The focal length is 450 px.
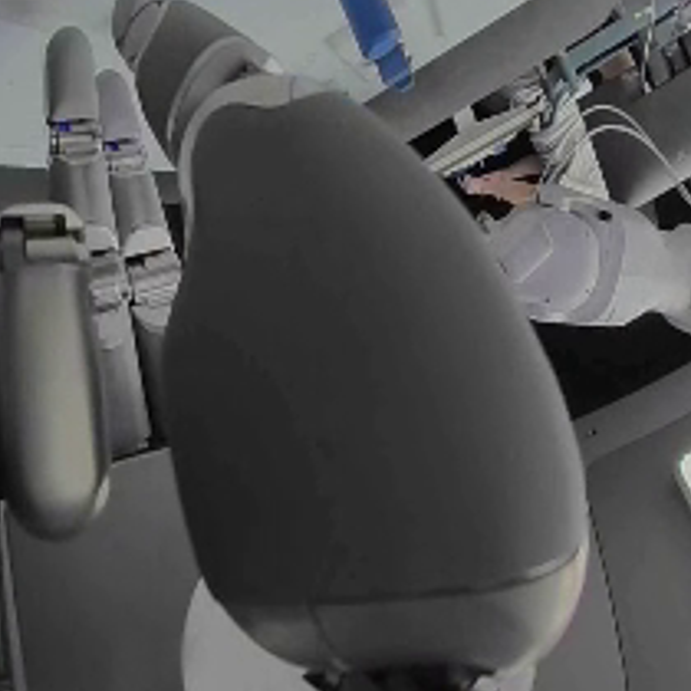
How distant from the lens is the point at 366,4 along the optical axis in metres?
0.13

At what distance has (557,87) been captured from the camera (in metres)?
1.29

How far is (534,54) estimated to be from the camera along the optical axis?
57.6cm

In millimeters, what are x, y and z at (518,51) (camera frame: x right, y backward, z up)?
(243, -518, 287)

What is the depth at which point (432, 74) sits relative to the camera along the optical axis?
1.386 ft

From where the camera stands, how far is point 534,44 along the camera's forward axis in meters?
0.52

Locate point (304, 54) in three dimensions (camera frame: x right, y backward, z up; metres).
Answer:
(-0.020, -0.233, 0.134)

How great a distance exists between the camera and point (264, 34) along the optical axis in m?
0.19

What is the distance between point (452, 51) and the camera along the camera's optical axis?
37.8cm

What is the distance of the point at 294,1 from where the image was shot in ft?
0.57

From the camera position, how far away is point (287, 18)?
18.5 centimetres
